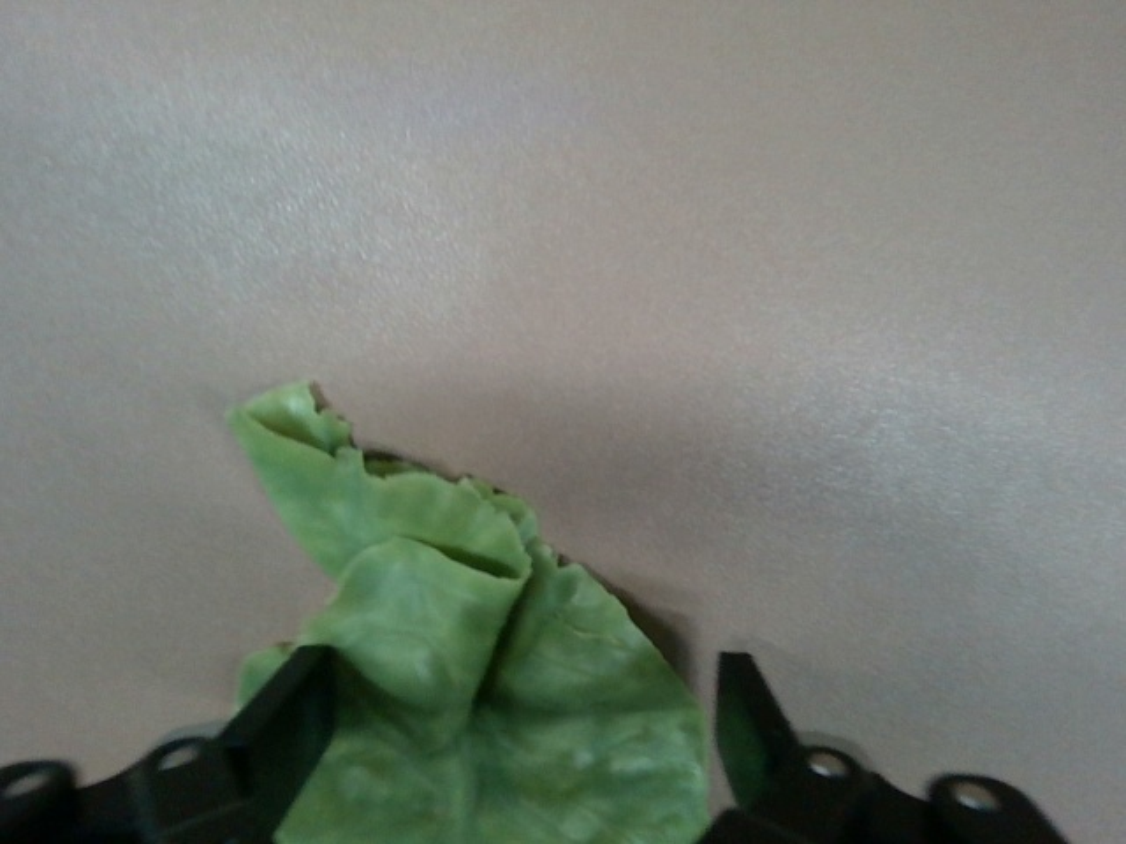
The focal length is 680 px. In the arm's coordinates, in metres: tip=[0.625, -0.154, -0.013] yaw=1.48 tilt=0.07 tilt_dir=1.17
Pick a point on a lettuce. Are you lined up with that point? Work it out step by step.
Lettuce: at (511, 711)
Where the gripper would land: (525, 687)
Offset right in the picture ~ -0.003 m
Offset up in the picture ~ 0.003 m
Picture right, in the arm's axes = (cos(yaw), sin(yaw)) = (cos(1.48), sin(1.48)) = (0.091, 0.996)
Picture up, in the arm's axes = (-sin(yaw), cos(yaw)) = (-0.996, 0.091)
Move = offset right * picture right + offset up * picture up = -0.003 * (0.091, 0.996) + 0.003 * (-0.996, 0.091) = (-0.003, -0.003) m
Goal = tip + move = (0.625, -0.154) + (-0.003, -0.003) = (0.622, -0.157) m
Distance to move = sqrt((-0.003)**2 + (-0.003)**2) = 0.004 m
Lined up (within 0.02 m)? 0.004 < 0.02, so yes
